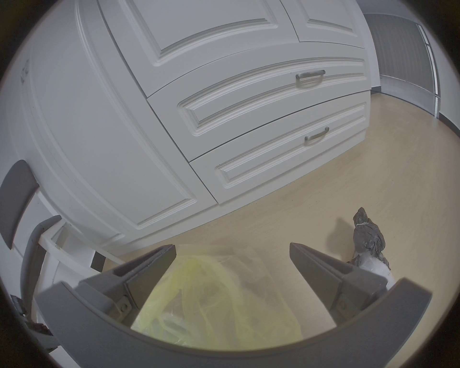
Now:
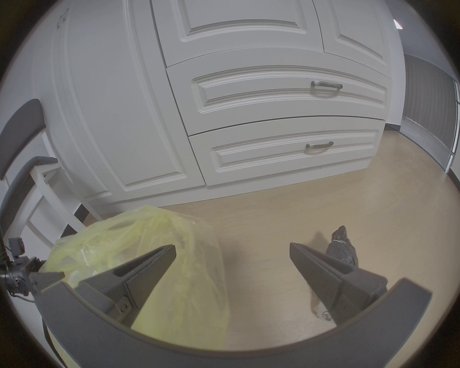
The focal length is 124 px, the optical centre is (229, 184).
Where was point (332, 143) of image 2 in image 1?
[328, 128]
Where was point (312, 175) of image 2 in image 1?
[316, 163]
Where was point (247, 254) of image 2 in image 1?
[277, 259]
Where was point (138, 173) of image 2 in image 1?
[147, 209]
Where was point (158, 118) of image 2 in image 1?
[153, 152]
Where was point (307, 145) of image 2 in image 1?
[306, 138]
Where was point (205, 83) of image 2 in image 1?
[192, 104]
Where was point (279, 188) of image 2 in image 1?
[288, 185]
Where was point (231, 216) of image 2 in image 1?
[251, 227]
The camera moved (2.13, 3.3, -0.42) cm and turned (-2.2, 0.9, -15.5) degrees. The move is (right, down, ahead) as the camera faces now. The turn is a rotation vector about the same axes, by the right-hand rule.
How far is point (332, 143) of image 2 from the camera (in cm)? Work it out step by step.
In image 1: (328, 128)
Lens distortion: too large to triangulate
Depth ≈ 33.4 cm
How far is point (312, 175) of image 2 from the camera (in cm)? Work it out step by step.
In image 1: (316, 163)
Lens distortion: too large to triangulate
Depth ≈ 43.7 cm
